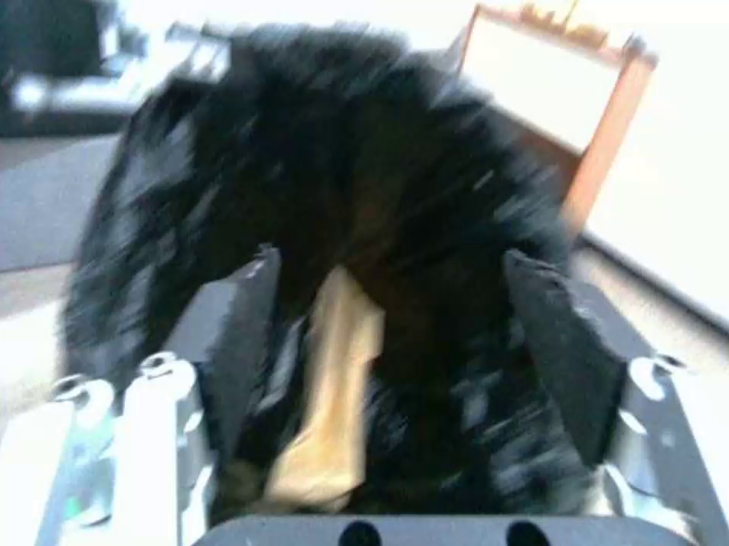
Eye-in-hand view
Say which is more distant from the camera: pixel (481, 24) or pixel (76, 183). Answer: pixel (481, 24)
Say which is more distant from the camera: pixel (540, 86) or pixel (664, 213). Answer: pixel (664, 213)
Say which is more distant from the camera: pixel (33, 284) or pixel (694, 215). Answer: pixel (694, 215)
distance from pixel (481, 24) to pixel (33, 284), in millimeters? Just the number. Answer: 1056
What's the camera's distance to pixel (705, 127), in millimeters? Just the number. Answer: 967
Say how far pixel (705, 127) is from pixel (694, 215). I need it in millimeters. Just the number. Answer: 172
